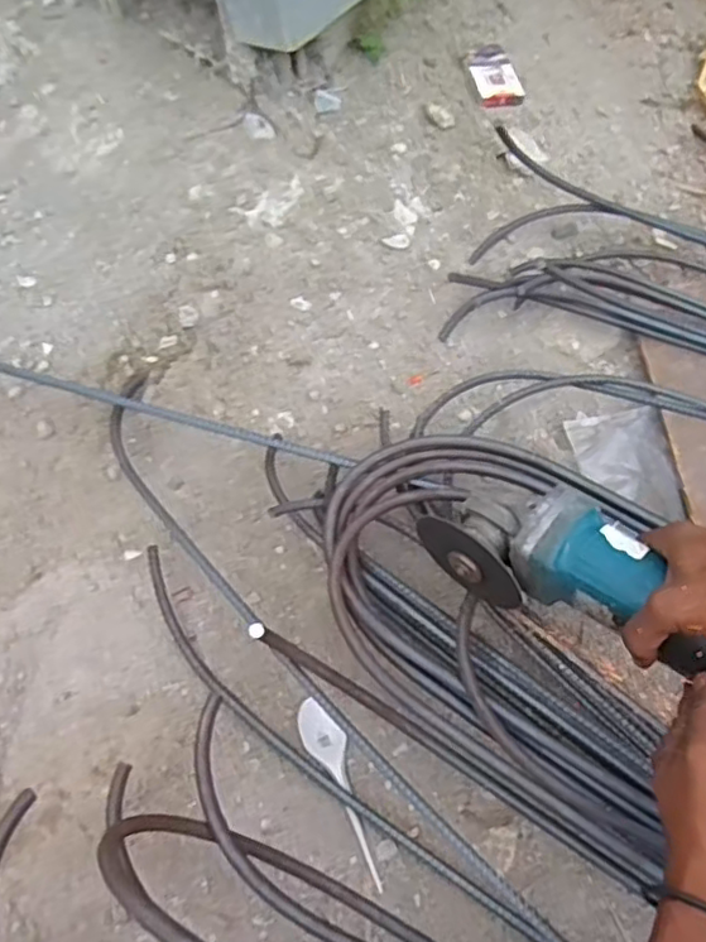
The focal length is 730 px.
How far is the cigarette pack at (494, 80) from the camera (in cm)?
95.4
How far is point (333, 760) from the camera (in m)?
0.578
